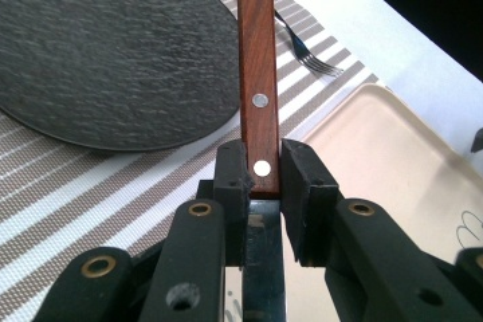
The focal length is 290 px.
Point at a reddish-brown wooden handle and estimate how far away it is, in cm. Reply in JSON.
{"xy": [256, 30], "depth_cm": 11.1}
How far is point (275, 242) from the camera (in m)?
0.089
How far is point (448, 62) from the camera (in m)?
0.413
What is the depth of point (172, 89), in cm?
23.0
